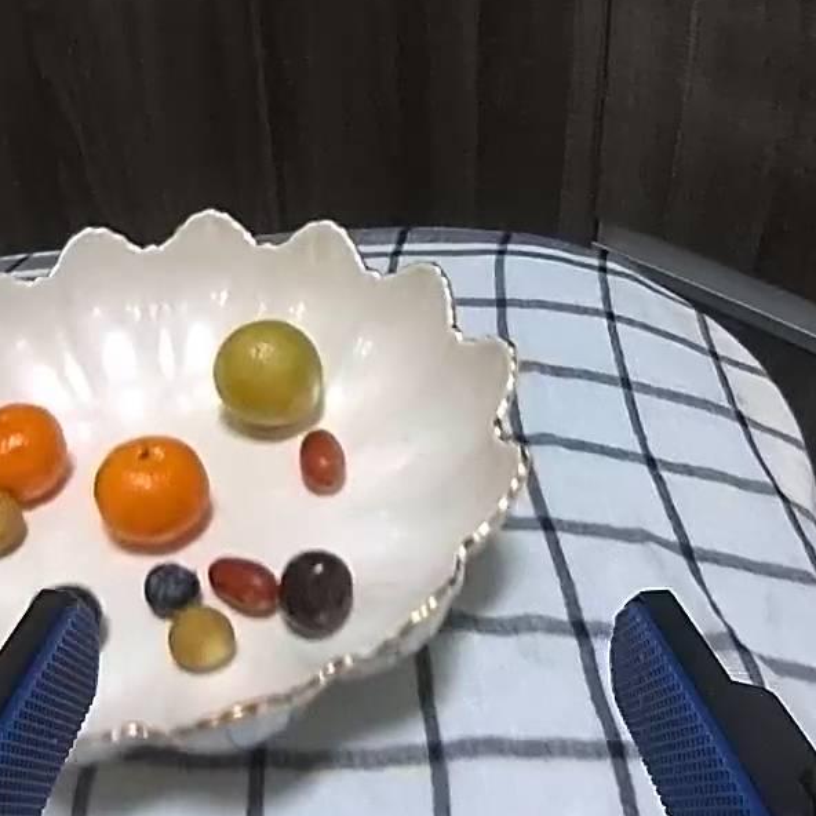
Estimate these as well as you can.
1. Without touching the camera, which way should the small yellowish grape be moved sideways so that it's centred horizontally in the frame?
right
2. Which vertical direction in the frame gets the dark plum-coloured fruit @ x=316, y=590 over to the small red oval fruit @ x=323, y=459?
up
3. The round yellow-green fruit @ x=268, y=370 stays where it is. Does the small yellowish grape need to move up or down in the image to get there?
up
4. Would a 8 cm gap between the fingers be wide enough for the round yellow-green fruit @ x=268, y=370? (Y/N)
Y
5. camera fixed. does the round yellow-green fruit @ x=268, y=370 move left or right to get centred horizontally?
right
